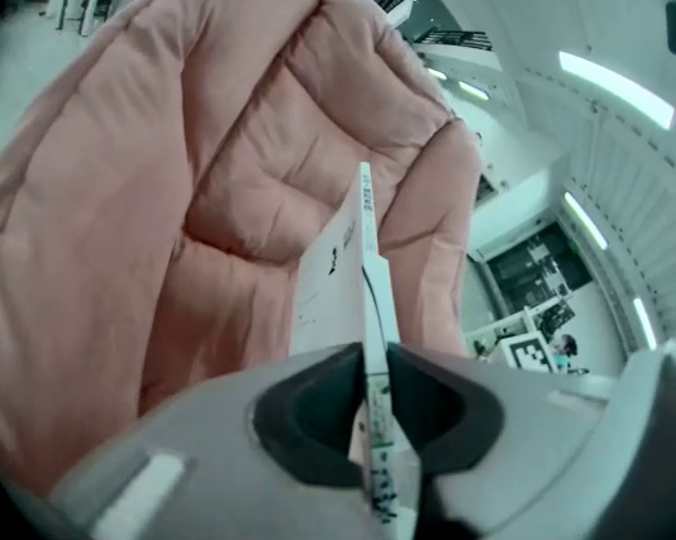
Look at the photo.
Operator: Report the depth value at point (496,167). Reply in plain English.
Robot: Point (496,167) appears at a camera distance of 2.359 m.
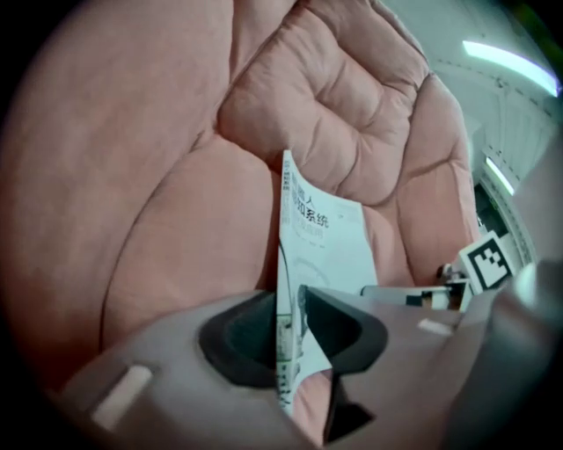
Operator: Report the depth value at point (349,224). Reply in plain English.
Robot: Point (349,224) appears at a camera distance of 0.209 m.
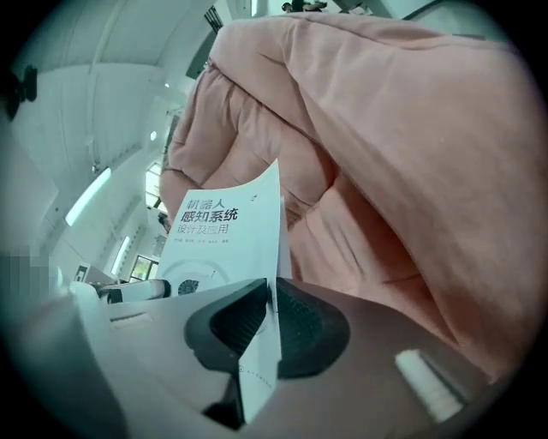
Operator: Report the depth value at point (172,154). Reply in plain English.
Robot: Point (172,154) appears at a camera distance of 0.339 m.
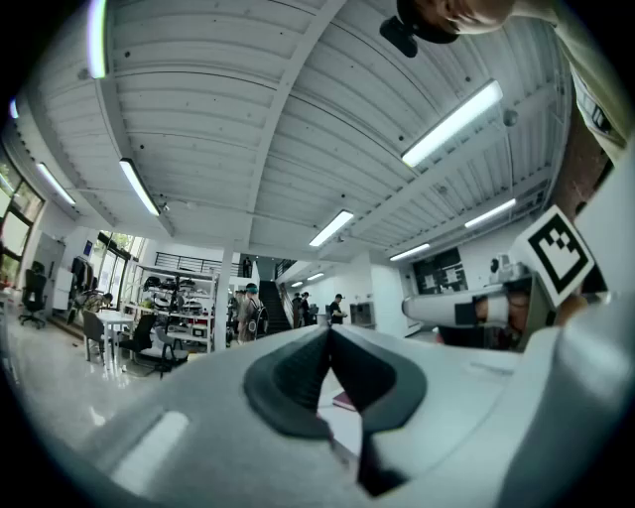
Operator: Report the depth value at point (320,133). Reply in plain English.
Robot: Point (320,133) appears at a camera distance of 1.328 m.
